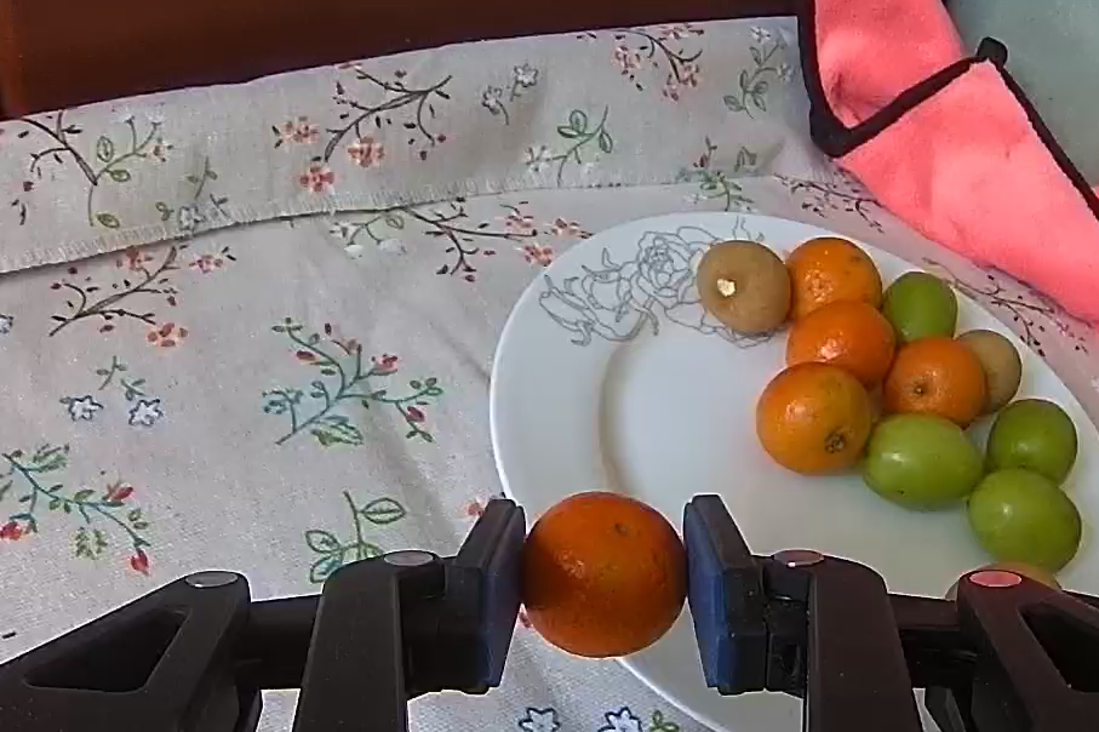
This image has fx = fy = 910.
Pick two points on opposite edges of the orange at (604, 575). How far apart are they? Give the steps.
Actual size: about 2.8 cm
Endpoints: (604, 492), (604, 658)
Size in the image = 658 - 492 = 166 px
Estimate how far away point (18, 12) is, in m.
0.23
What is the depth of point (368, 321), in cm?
25.9
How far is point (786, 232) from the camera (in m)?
0.32
